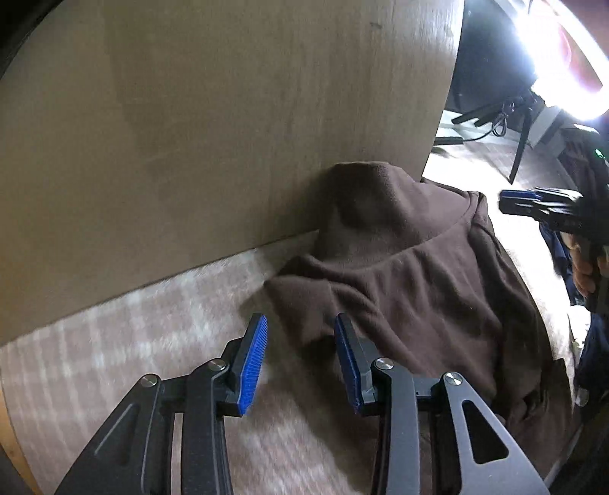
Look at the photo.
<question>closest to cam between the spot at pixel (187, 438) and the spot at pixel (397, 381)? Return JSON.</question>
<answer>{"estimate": "spot at pixel (187, 438)"}</answer>
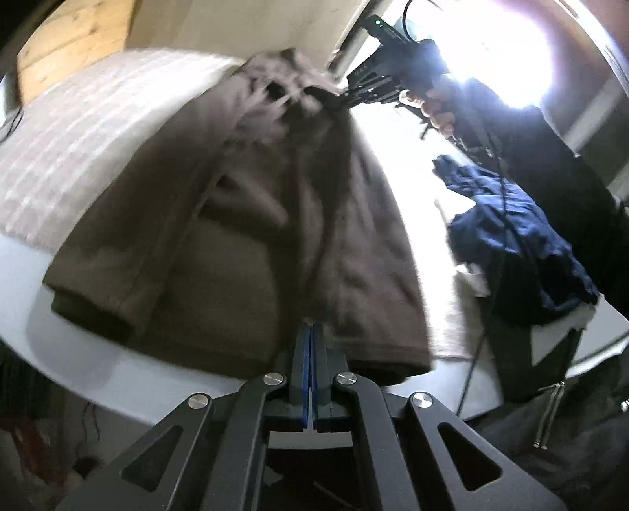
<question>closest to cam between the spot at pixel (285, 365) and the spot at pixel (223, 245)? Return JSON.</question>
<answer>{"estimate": "spot at pixel (285, 365)"}</answer>
